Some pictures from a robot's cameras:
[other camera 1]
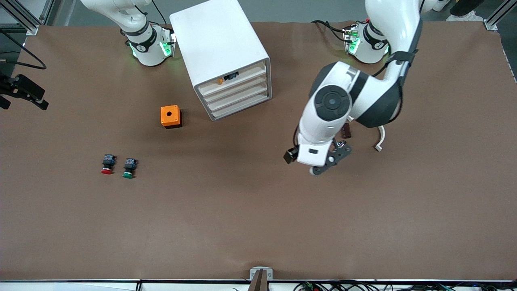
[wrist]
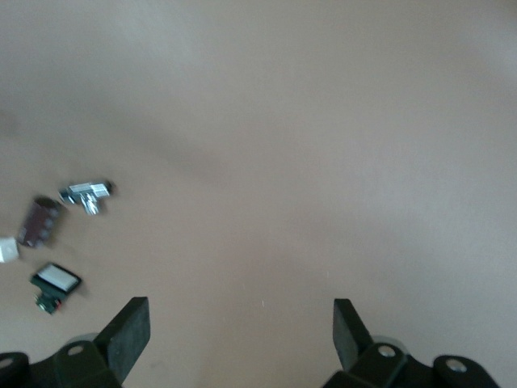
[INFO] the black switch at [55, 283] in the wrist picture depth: 39.9 centimetres.
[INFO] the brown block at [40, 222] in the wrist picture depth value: 38.6 centimetres.
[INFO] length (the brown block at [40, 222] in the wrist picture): 6.6 centimetres.
